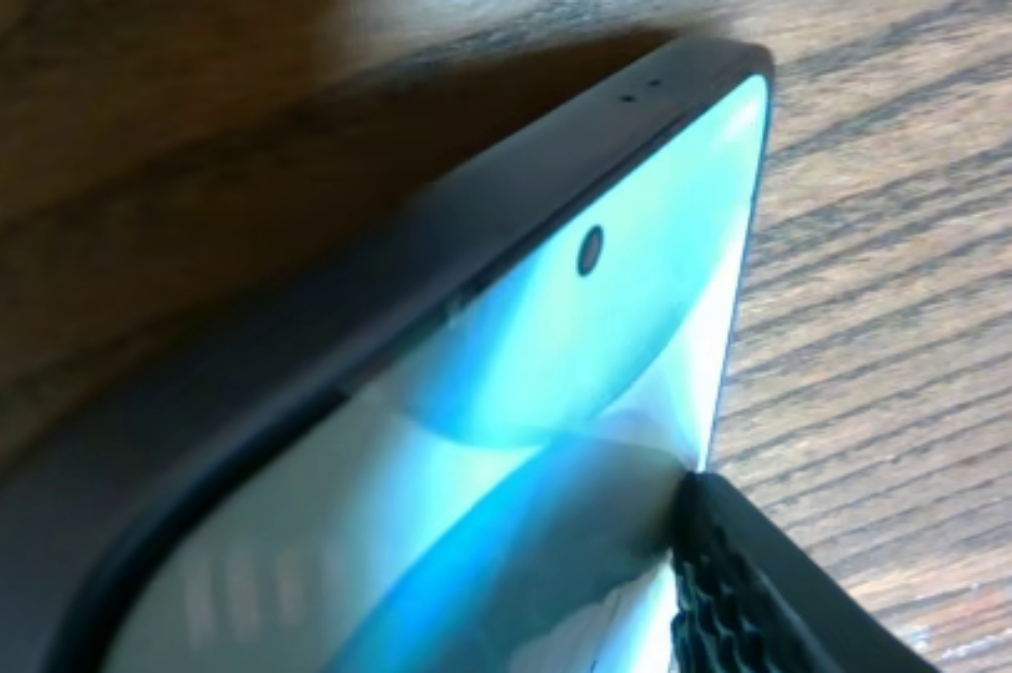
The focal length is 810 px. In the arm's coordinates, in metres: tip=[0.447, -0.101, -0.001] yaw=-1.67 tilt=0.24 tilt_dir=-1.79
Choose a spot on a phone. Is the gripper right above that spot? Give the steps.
Phone: at (457, 554)
Going straight down, the gripper lands at: (465, 520)
Gap right in the image ≈ -0.005 m
Gap up in the image ≈ 0.017 m (measured in the arm's xy plane; from this camera angle, the point appears below the landing spot)
Image right, in the arm's axes = (cos(yaw), sin(yaw)) = (cos(-1.67), sin(-1.67)) = (-0.099, -0.995)
Image up, in the arm's axes = (-sin(yaw), cos(yaw)) = (0.995, -0.099)
Move = gap right × image right + gap up × image up = -0.005 × (-0.099, -0.995) + 0.017 × (0.995, -0.099) = (0.017, 0.003) m
New position = tip + move = (0.447, -0.101) + (0.017, 0.003) = (0.464, -0.098) m
Distance to move = √(0.017² + 0.003²) = 0.017 m
Lined up (within 0.02 m)? 0.017 < 0.02, so yes
